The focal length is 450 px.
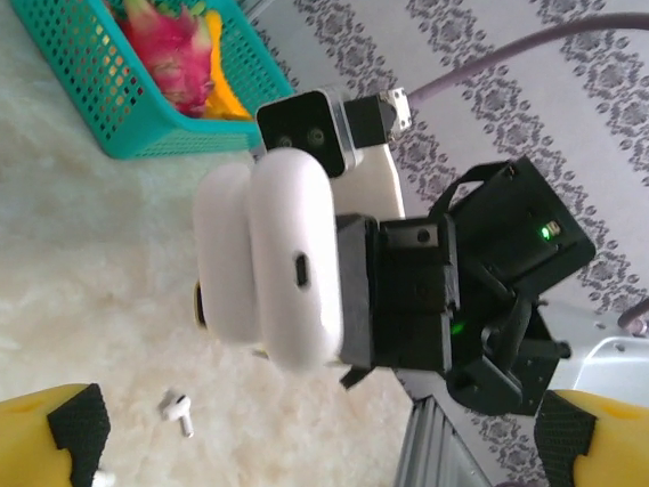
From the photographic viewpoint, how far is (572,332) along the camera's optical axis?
29.5 centimetres

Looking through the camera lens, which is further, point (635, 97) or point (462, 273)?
point (635, 97)

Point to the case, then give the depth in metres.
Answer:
(274, 254), 0.109 metres

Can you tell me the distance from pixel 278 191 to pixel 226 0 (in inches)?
26.26

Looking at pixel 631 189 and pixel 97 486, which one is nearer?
pixel 97 486

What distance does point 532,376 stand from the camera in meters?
0.28

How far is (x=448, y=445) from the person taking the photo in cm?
74.2

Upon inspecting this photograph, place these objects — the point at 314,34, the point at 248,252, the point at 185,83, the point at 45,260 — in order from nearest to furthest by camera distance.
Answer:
the point at 248,252
the point at 45,260
the point at 185,83
the point at 314,34

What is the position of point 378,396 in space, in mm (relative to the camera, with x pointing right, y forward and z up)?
(76, 634, -216)

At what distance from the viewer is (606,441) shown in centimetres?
6.9

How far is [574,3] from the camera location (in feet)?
1.96

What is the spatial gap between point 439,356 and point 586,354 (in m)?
0.15

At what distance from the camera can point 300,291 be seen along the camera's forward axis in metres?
0.11

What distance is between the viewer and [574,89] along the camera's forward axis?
0.62 meters

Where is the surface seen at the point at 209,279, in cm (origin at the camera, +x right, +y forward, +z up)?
(-3.0, 11.6, -0.9)

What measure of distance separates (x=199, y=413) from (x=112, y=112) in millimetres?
279

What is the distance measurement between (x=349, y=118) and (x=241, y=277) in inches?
4.64

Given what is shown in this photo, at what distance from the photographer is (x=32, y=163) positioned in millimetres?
359
